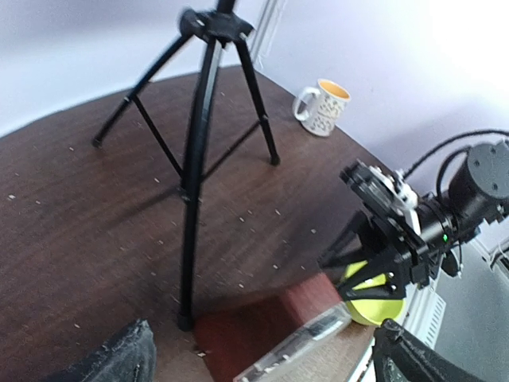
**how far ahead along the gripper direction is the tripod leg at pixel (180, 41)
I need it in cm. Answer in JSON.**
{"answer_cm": 20.7}

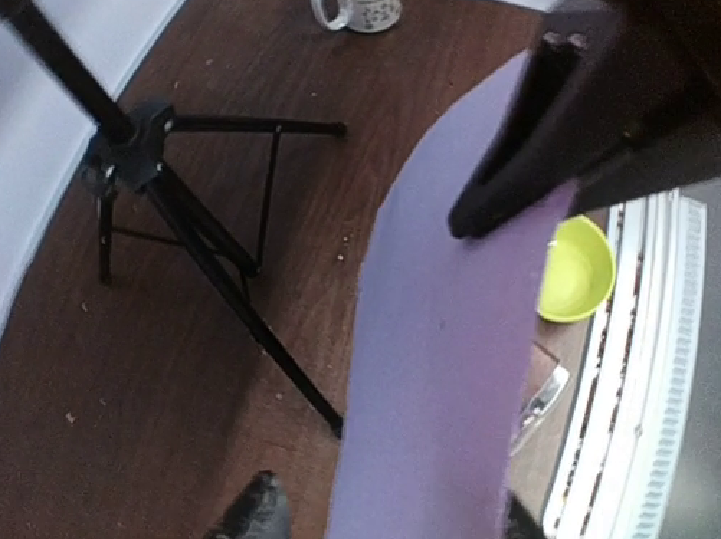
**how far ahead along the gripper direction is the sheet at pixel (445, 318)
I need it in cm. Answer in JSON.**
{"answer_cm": 4.8}

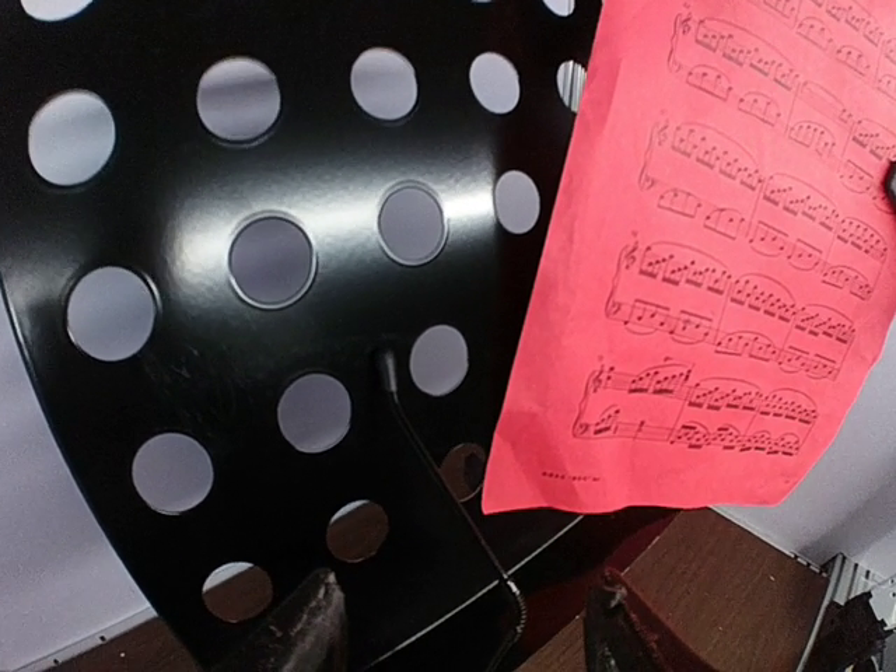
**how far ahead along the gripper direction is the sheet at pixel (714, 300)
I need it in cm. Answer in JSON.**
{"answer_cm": 9.2}

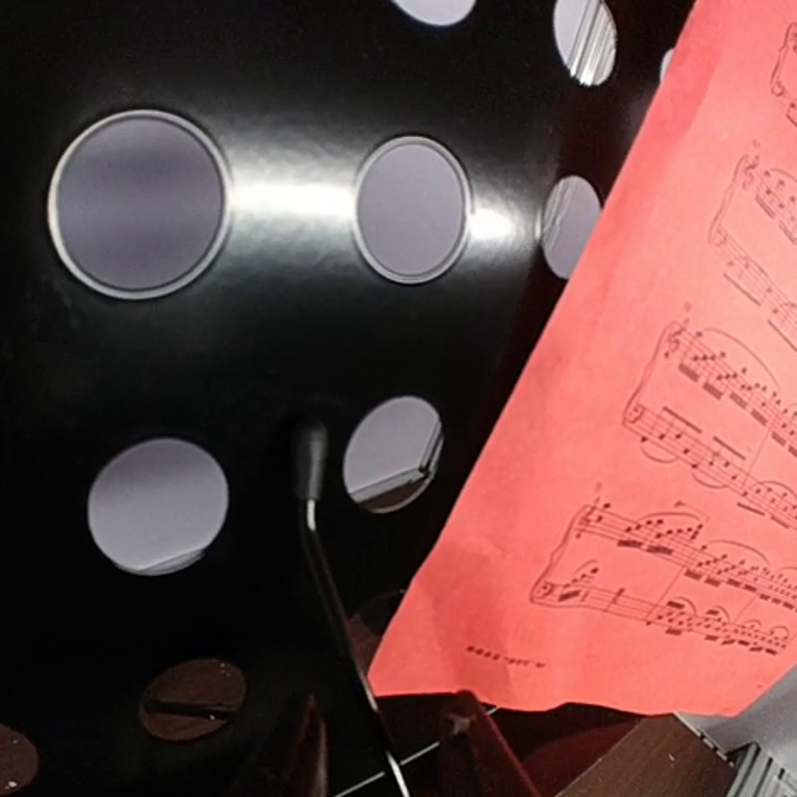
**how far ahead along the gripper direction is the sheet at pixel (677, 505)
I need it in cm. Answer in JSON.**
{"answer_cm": 4.6}

